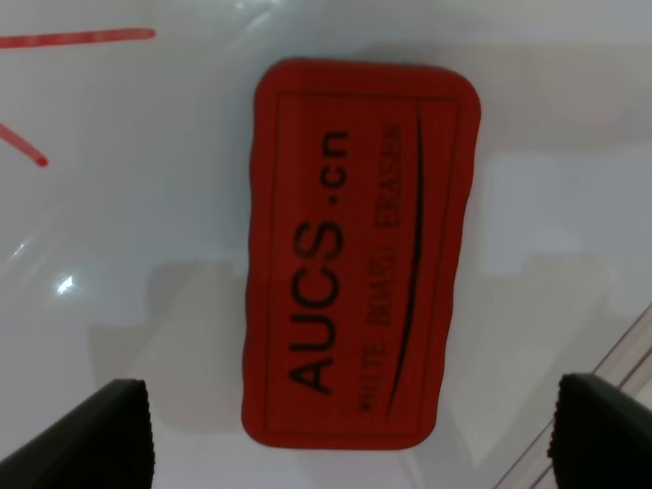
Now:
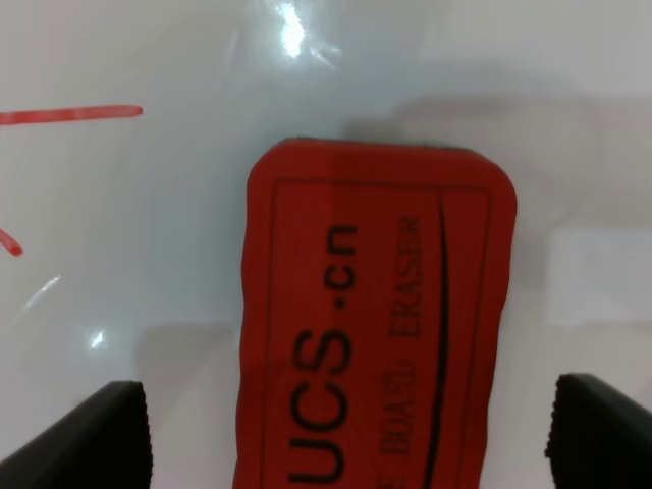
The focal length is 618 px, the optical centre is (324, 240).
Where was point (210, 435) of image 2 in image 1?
[220, 319]
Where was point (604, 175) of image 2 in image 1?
[552, 90]
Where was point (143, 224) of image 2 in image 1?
[157, 136]
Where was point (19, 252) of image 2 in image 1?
[44, 163]
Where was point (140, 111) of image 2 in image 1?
[152, 34]
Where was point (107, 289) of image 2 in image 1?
[127, 194]
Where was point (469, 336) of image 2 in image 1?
[439, 226]
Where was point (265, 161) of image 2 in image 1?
[268, 77]
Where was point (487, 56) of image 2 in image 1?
out of view
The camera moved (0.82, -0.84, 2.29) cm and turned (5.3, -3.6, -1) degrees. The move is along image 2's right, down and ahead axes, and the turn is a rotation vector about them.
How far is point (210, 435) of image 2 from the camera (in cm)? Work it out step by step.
Match in image 1: (220, 319)
Lens distortion: small
Corrected for the turn = (220, 319) rotated by (-5.3, 3.6, 1) degrees = (256, 376)
Parallax in y = 376 - 435 = -59 px
Pixels from centre = 376 - 240 = 136 px
Depth = (focal length * move down - pixels from centre * move ahead) / parallax = (618 * (-0.84) - 136 * 2.29) / (-59) = (-519.12 - 311.44) / (-59) = -830.56 / (-59) = 14.1 cm
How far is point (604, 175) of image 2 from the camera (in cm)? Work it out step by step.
Match in image 1: (552, 90)
Lens distortion: small
Corrected for the turn = (552, 90) rotated by (-5.3, 3.6, 1) degrees = (595, 151)
Parallax in y = 151 - 175 = -24 px
Pixels from centre = 151 - 240 = -89 px
Depth = (focal length * move down - pixels from centre * move ahead) / parallax = (618 * (-0.84) - (-89) * 2.29) / (-24) = (-519.12 - (-203.81)) / (-24) = -315.31 / (-24) = 13.1 cm
